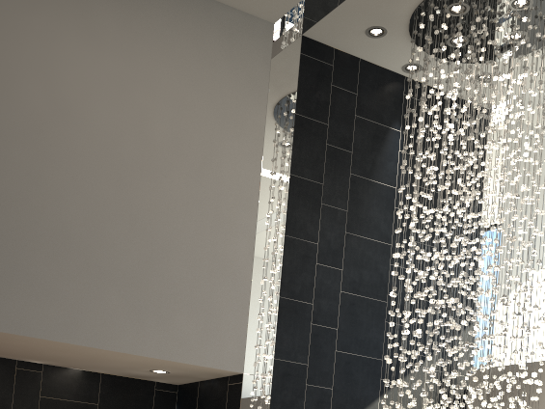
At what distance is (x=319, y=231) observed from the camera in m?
7.96

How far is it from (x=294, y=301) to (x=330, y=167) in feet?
4.36

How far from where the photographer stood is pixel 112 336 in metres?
6.60

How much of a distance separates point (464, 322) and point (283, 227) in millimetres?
1913

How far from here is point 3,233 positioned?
6.35m

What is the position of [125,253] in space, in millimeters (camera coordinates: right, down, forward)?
(-1181, 369, 6858)

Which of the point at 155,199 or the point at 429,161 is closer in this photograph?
the point at 155,199

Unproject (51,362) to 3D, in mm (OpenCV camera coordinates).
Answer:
(-1996, 1362, 7388)

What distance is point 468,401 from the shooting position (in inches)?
250

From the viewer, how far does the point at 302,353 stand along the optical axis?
24.7 feet

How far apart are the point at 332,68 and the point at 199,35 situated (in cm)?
139

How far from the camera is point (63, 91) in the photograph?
6.94 m

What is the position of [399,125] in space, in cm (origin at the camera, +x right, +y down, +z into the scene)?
(121, -70, 878)

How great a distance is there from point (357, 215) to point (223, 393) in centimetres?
213

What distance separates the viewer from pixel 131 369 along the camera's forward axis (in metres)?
7.46

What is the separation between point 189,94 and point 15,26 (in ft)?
4.92

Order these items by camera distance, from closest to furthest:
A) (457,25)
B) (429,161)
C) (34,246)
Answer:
(34,246) → (457,25) → (429,161)

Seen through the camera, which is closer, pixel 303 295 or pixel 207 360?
pixel 207 360

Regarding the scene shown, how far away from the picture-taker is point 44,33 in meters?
6.98

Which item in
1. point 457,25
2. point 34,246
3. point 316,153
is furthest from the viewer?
point 316,153

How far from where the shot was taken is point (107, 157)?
699 cm

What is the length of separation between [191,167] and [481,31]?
8.38ft
